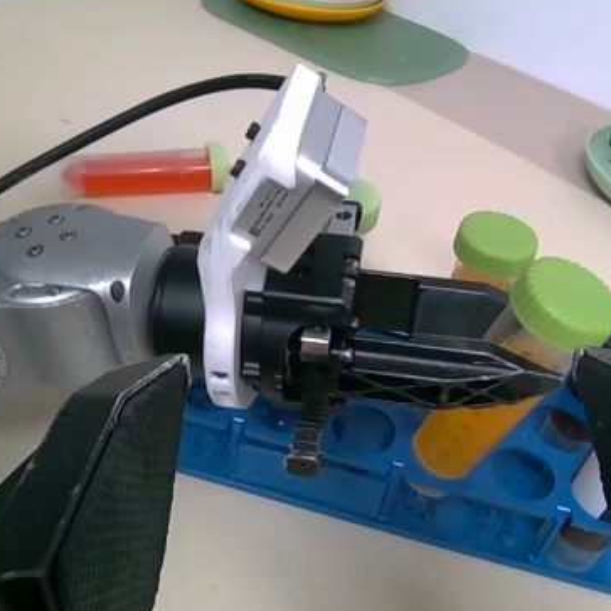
Could you work out the distance between the blue rack @ (505, 515) and the green cap @ (561, 302)? Give it in m. Format: JSON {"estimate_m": 0.111}
Find the distance between the blue rack @ (505, 515) and the camera. Give it in m. Format: JSON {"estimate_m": 0.278}
width of the green cap @ (561, 302)? Give it in m. Format: JSON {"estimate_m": 0.031}
